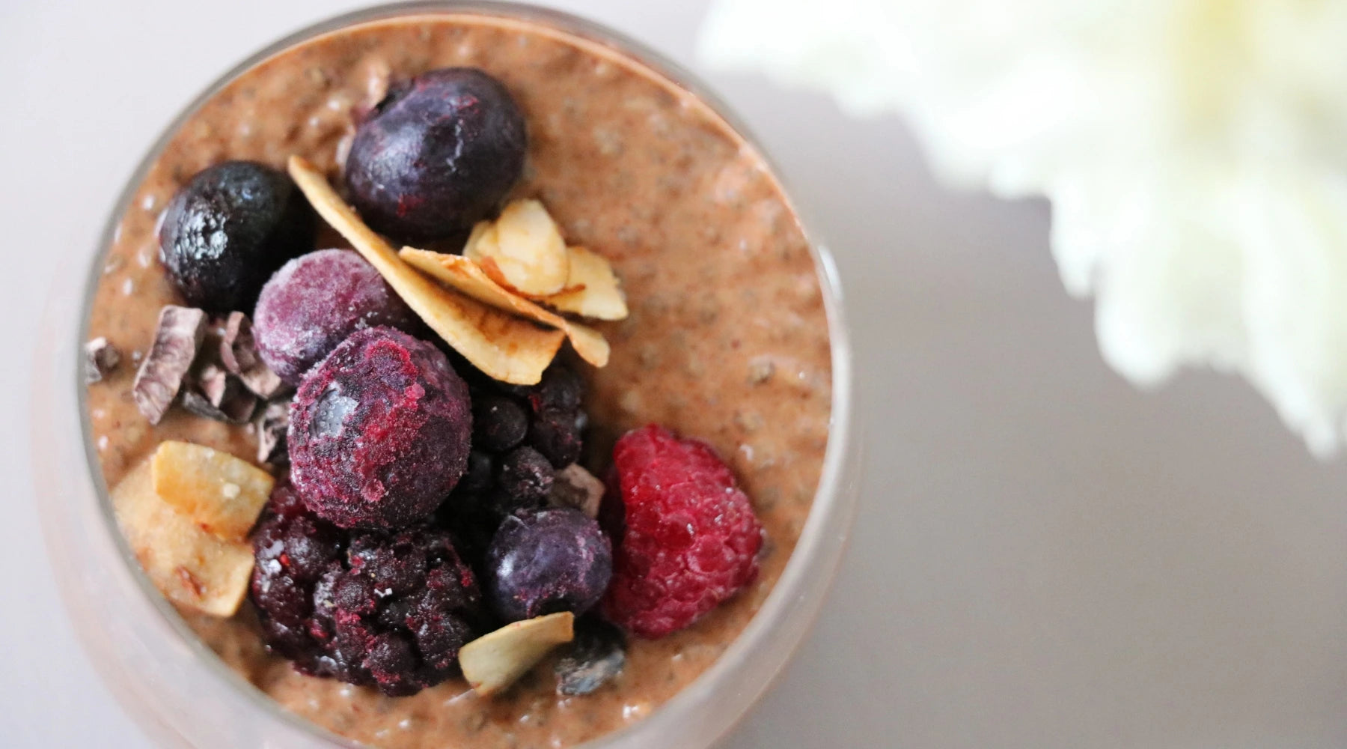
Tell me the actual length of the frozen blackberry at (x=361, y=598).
0.022 meters
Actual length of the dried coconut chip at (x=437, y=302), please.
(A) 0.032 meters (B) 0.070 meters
(A)
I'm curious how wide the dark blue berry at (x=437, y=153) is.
0.015 meters
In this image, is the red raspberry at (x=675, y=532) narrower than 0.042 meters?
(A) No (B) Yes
(B)
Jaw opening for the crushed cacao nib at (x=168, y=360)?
0.004 meters
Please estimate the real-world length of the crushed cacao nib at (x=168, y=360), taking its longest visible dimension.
0.012 meters
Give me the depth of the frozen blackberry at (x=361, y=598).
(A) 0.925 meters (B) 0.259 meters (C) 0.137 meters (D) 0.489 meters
(C)
